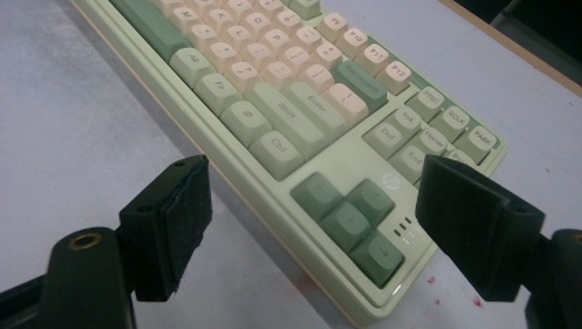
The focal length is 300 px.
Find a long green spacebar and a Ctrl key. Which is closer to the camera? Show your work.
Long green spacebar: pixel (161, 33), depth ≈ 16.8 cm
Ctrl key: pixel (272, 148), depth ≈ 14.3 cm
Depths: 14.3 < 16.8
Closer: Ctrl key
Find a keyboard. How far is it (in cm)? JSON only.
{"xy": [316, 119], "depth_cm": 16.1}
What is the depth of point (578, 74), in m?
1.264
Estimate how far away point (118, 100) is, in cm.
16.9
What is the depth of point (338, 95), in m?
0.173
